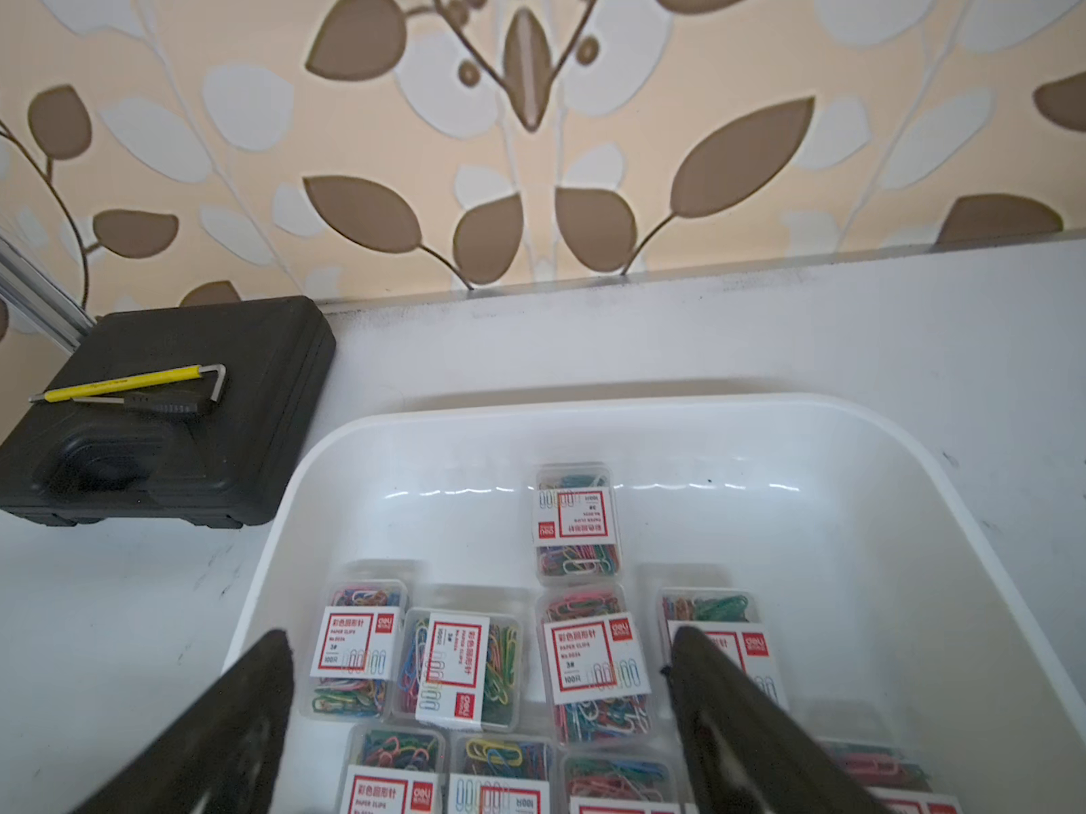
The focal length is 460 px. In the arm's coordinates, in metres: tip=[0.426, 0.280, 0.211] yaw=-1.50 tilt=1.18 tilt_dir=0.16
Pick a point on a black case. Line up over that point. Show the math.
Black case: at (88, 462)
Spot straight below the gripper: (550, 751)
Error right in the image ≈ -0.363 m
Error up in the image ≈ 0.183 m
Image right, in the arm's axes = (cos(yaw), sin(yaw)) = (cos(-1.50), sin(-1.50)) = (0.071, -0.997)
Image up, in the arm's axes = (-sin(yaw), cos(yaw)) = (0.997, 0.071)
Move = error right · image right + error up · image up = -0.363 · (0.071, -0.997) + 0.183 · (0.997, 0.071) = (0.157, 0.375) m
Target = tip + move = (0.426, 0.280) + (0.157, 0.375) = (0.583, 0.655) m
Length of the move = √(0.157² + 0.375²) = 0.407 m
Lined up before moving (within 0.02 m)? 0.407 ≥ 0.02, so no
